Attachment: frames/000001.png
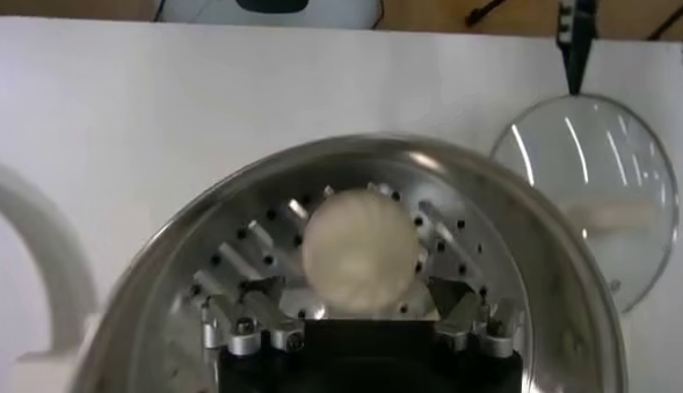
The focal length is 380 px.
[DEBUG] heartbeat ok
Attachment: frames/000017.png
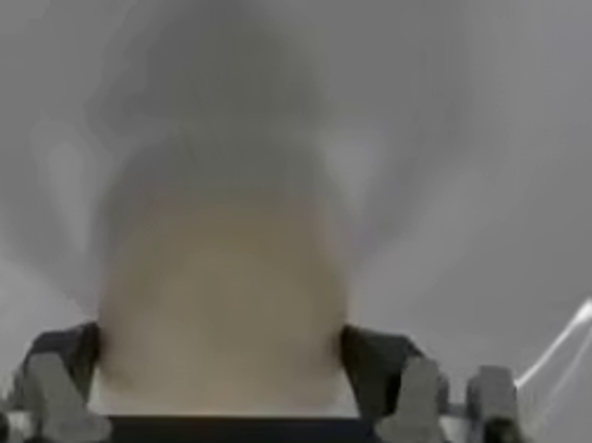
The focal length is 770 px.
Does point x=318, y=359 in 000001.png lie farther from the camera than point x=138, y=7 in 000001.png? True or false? False
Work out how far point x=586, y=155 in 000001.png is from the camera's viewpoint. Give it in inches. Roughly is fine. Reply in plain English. 19 inches from the camera.
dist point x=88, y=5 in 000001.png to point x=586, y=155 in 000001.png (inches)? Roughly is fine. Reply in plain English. roughly 48 inches
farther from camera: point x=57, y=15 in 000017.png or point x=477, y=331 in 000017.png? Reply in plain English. Point x=477, y=331 in 000017.png, it's more distant.
